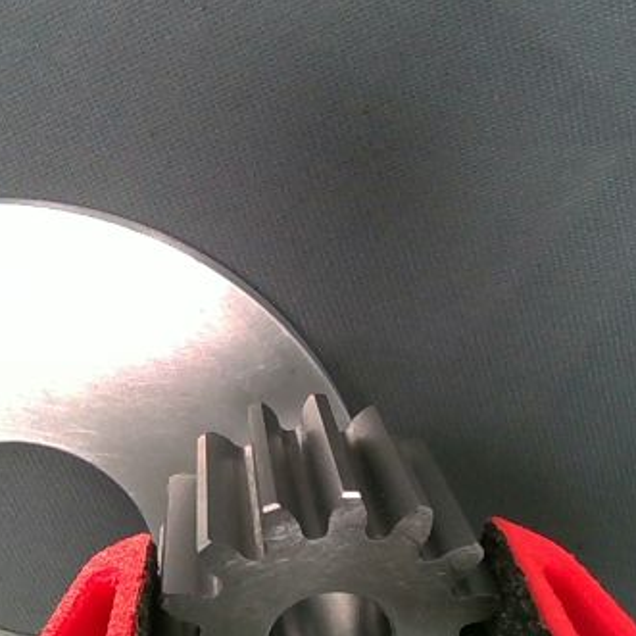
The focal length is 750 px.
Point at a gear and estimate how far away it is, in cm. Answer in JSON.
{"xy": [329, 587], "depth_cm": 8.4}
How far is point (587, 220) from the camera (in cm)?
12.8
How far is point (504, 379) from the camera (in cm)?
13.8
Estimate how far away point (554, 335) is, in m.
0.14
